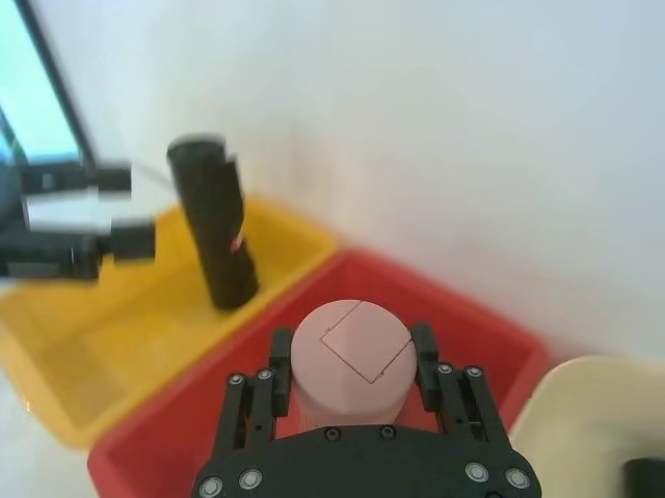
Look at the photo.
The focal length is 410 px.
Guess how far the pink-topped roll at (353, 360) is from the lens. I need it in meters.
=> 0.15
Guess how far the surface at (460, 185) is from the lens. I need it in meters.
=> 0.30
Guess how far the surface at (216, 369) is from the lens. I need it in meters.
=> 0.25
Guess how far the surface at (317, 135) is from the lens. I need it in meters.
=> 0.36
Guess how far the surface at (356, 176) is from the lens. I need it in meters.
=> 0.36
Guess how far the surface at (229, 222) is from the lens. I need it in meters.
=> 0.29
